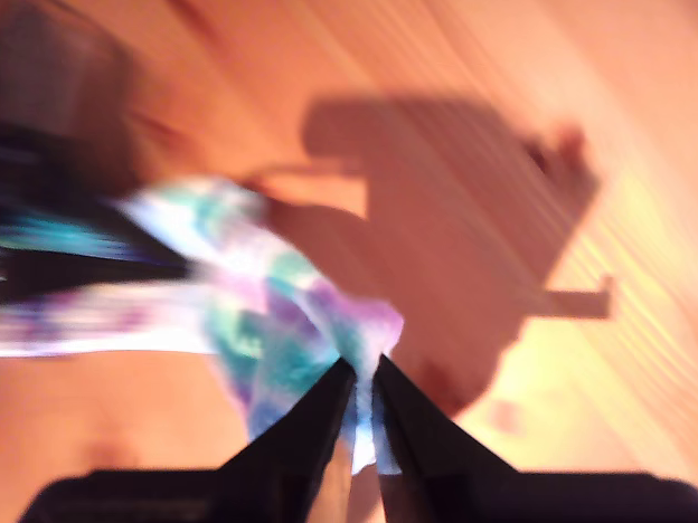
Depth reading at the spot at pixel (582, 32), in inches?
From the lens, the spot at pixel (582, 32) is about 9.1 inches away.
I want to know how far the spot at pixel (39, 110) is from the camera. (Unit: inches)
The camera is separated from the spot at pixel (39, 110) by 10.7 inches.
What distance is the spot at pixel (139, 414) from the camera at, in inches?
The spot at pixel (139, 414) has a depth from the camera of 10.4 inches.
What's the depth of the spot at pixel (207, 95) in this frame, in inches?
Relative to the camera, the spot at pixel (207, 95) sits at a depth of 10.2 inches.
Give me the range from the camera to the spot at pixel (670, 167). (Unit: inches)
The spot at pixel (670, 167) lies at roughly 9.0 inches from the camera.
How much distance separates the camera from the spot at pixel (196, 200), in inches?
Relative to the camera, the spot at pixel (196, 200) sits at a depth of 9.8 inches.
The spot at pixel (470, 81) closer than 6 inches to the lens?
No.
